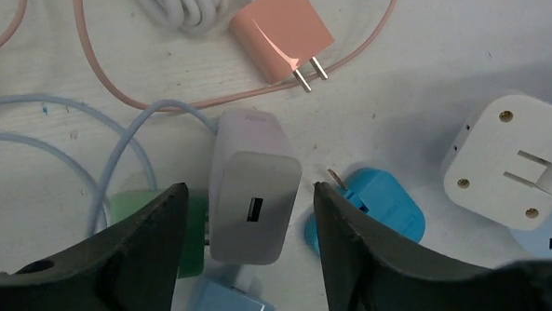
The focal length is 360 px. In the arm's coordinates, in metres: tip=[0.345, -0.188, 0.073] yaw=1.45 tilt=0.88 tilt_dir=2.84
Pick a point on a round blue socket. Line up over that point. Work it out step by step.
Round blue socket: pixel (374, 190)
Spot straight below the gripper: (252, 187)
Offset right in the image: about 0.083 m
Offset up in the image: about -0.011 m
Image right, in the arm's axes = (cos(yaw), sin(yaw)) = (cos(1.45), sin(1.45)) = (0.121, 0.993)
Image up, in the arm's axes = (-sin(yaw), cos(yaw)) = (-0.993, 0.121)
Move = offset right * image right + offset up * image up = 0.083 * (0.121, 0.993) + (-0.011) * (-0.993, 0.121) = (0.021, 0.081) m
Goal = tip + move = (0.345, -0.188) + (0.021, 0.081) = (0.366, -0.107) m
Length of the move = sqrt(0.021^2 + 0.081^2) = 0.084 m
Lined up already (within 0.02 m)? 0.084 >= 0.02, so no
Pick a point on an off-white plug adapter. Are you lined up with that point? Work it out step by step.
Off-white plug adapter: pixel (503, 170)
Spot straight below the gripper: (252, 187)
Offset right in the image: about 0.127 m
Offset up in the image: about 0.004 m
Image right, in the arm's axes = (cos(yaw), sin(yaw)) = (cos(1.45), sin(1.45)) = (0.121, 0.993)
Image up, in the arm's axes = (-sin(yaw), cos(yaw)) = (-0.993, 0.121)
Move = offset right * image right + offset up * image up = 0.127 * (0.121, 0.993) + 0.004 * (-0.993, 0.121) = (0.011, 0.127) m
Goal = tip + move = (0.345, -0.188) + (0.011, 0.127) = (0.356, -0.061) m
Length of the move = sqrt(0.011^2 + 0.127^2) = 0.127 m
Lined up (within 0.02 m)? 0.127 >= 0.02, so no
